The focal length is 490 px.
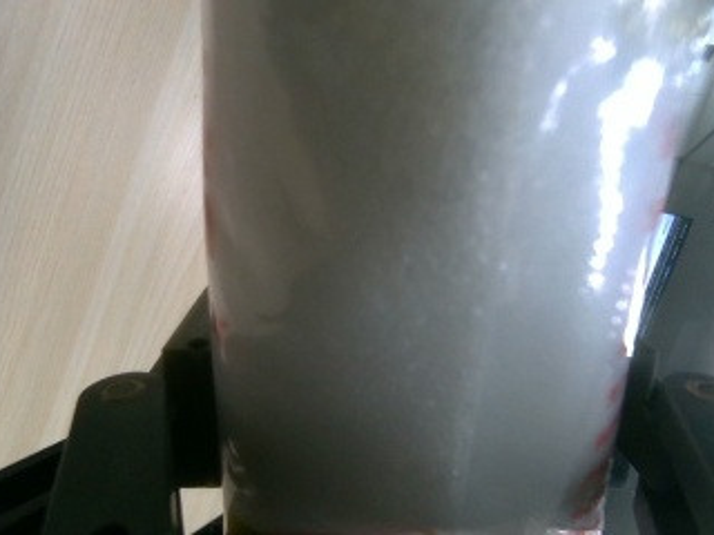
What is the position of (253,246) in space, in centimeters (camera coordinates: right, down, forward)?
(-1.3, -0.3, 5.8)

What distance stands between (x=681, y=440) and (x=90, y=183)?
0.687 feet

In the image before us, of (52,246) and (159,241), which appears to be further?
(159,241)

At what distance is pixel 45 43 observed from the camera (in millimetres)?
160

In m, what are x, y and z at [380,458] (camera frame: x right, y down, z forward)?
(0.003, 0.024, 0.062)

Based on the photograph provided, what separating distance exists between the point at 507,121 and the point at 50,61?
17.6 cm

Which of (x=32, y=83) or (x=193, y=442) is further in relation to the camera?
(x=32, y=83)

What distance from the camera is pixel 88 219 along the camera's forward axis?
20.1cm

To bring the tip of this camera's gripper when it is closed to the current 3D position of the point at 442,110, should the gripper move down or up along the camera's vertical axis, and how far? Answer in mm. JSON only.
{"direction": "up", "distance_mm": 22}

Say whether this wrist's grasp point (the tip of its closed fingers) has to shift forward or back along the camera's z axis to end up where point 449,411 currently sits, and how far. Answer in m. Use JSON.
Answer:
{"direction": "back", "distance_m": 0.053}

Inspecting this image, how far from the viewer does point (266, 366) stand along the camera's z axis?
62 millimetres

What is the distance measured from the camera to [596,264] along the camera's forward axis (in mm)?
58

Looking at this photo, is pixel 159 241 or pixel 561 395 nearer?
pixel 561 395

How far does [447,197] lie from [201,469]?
5.6 cm

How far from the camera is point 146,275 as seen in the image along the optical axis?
246 mm

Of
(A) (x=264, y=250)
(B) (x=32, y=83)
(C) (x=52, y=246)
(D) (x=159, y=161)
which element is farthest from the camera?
(D) (x=159, y=161)

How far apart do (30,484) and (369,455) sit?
4.7 centimetres

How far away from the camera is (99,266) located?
0.708 feet

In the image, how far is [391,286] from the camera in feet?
0.182

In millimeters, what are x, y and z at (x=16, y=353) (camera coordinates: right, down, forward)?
(-140, 35, 193)

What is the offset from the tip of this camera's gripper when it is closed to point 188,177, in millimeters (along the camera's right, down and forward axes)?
(-92, -53, 135)

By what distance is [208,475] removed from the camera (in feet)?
0.244

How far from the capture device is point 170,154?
0.231 meters

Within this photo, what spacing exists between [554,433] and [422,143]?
0.137ft

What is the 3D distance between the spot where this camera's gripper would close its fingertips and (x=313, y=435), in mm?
54

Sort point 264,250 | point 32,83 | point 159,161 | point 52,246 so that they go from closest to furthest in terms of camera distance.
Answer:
point 264,250, point 32,83, point 52,246, point 159,161
